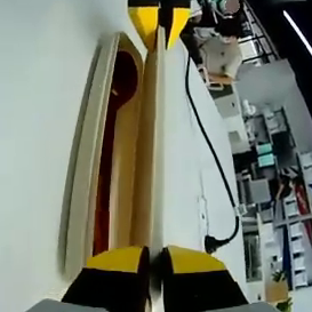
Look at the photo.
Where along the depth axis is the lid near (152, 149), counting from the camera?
149 mm
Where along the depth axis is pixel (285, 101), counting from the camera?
4607 mm
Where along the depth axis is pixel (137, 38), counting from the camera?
321 mm
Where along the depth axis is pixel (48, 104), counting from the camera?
149 mm
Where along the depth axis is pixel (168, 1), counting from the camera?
194 mm
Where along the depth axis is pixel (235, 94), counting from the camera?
3225 mm
